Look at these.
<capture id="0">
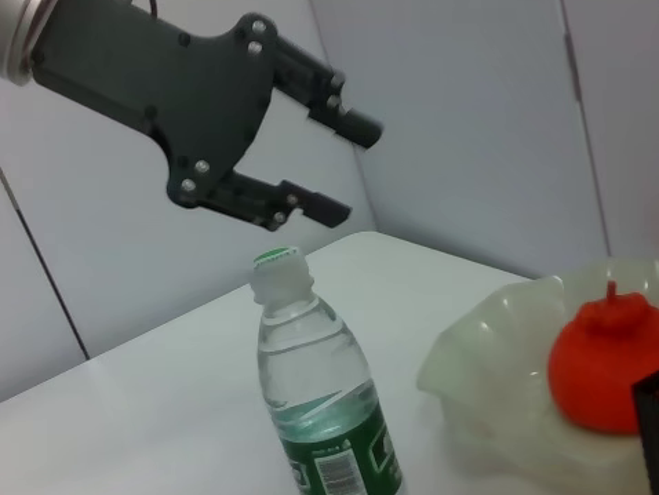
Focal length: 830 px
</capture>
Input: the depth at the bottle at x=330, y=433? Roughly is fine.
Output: About 17 inches.
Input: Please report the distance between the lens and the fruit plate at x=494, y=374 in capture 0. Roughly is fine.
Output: Somewhere near 22 inches.
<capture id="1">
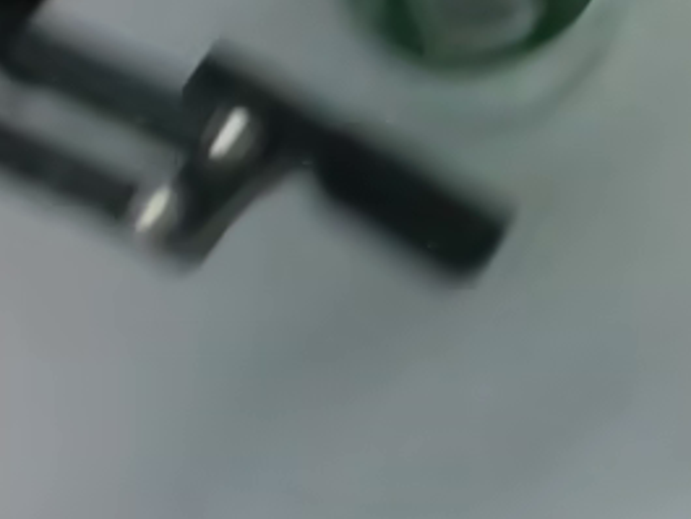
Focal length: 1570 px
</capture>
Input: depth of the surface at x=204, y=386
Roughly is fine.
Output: The camera is 13 inches from the surface at x=204, y=386.
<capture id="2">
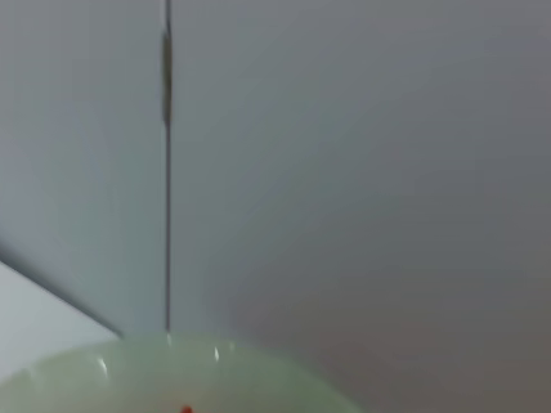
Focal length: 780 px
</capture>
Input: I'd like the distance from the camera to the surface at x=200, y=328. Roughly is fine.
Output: I'd say 18 inches.
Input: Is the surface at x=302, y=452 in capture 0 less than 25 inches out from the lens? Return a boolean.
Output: true
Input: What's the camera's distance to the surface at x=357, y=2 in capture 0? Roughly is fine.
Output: The camera is 32 inches from the surface at x=357, y=2 in capture 0.
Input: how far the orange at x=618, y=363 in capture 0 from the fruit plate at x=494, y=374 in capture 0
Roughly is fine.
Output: Just about 4 inches.
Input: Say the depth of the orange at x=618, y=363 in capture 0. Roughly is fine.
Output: About 19 inches.
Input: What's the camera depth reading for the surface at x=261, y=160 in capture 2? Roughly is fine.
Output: Roughly 15 inches.
